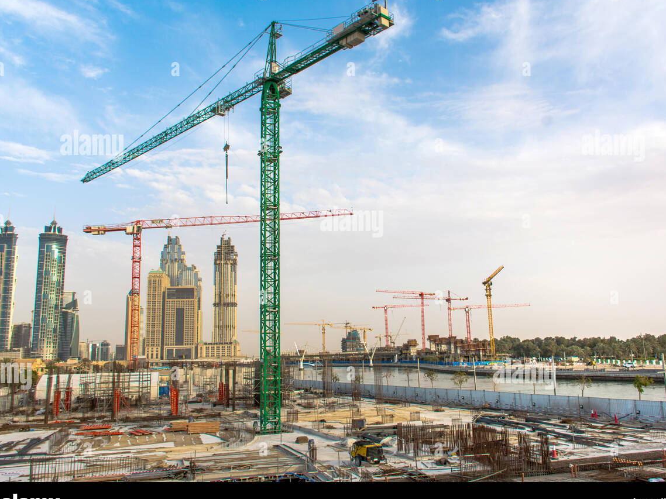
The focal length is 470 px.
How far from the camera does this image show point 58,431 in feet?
101

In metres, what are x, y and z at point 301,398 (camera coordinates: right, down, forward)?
(-3.61, 17.33, 54.91)

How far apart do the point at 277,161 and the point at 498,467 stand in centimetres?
2371

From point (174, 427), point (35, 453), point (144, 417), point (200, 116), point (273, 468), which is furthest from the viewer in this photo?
point (200, 116)

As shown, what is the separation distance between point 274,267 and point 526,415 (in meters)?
20.4

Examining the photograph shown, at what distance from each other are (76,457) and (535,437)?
2366cm

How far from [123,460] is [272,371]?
1158cm

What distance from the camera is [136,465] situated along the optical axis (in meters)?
21.4

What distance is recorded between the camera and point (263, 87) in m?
34.6

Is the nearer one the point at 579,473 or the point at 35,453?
the point at 579,473

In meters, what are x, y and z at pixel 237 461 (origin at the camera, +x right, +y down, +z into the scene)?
(-4.35, 9.74, 21.79)

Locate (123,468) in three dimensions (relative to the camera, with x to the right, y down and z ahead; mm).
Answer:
(-9194, 9634, 21124)

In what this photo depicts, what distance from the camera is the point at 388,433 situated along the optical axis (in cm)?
2721

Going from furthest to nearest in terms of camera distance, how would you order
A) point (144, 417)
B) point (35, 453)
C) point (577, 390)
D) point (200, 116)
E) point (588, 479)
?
point (577, 390) > point (200, 116) > point (144, 417) > point (35, 453) > point (588, 479)

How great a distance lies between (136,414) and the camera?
4230cm

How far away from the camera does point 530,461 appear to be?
1805 centimetres

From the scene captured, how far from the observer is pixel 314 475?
18.1 meters

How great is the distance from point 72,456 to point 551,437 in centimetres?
2483

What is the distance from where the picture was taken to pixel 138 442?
28.6 metres

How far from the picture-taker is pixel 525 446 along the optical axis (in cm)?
1903

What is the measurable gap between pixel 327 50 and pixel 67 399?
1590 inches

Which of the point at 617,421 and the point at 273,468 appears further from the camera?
the point at 617,421

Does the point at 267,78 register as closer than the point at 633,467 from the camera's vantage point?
No
